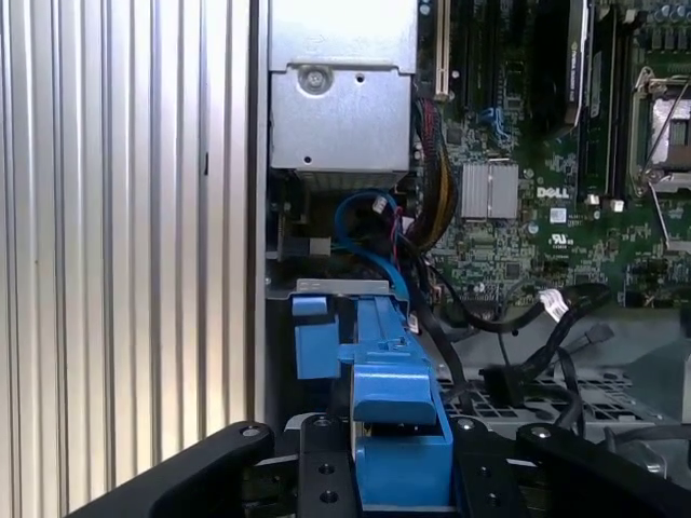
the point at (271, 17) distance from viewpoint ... 18.5 centimetres
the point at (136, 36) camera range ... 34.3 centimetres
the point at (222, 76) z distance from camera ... 34.8 centimetres
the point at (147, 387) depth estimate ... 36.0 centimetres
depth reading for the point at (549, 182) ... 33.8 centimetres
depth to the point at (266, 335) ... 19.5 centimetres
